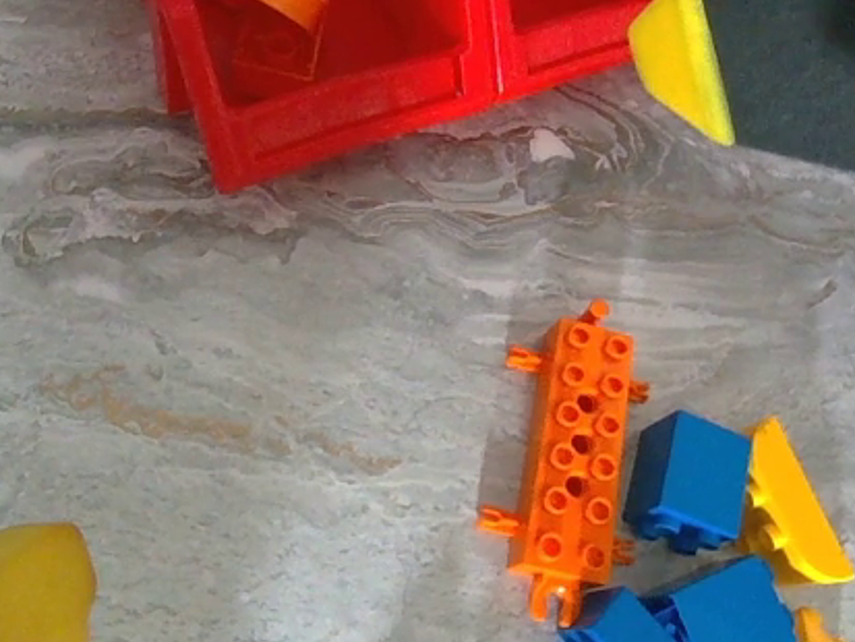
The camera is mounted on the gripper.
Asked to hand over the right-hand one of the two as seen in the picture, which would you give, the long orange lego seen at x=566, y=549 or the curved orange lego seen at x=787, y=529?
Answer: the curved orange lego
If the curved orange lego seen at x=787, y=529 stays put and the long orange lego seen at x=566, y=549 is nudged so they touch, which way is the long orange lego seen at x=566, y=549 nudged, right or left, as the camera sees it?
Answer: right
